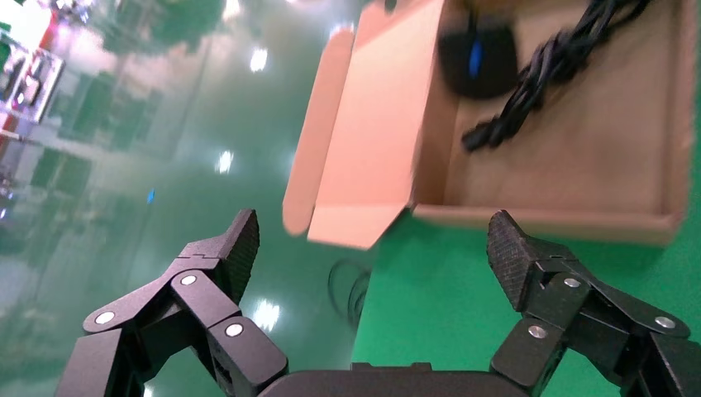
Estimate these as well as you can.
Quick one: how much further out is the spot at <520, 105> than the spot at <609, 353>?
19.6 centimeters
Quick one: how much further out is the spot at <523, 85> than the spot at <145, 361>?
19.9 centimeters
Quick one: how much further out is the spot at <622, 26> than the spot at <634, 346>?
19.0 centimeters
Depth to the spot at <674, 180>, please.
23.2 centimeters
Q: distance between the spot at <674, 180> and the spot at <609, 353>?
20.2 centimeters
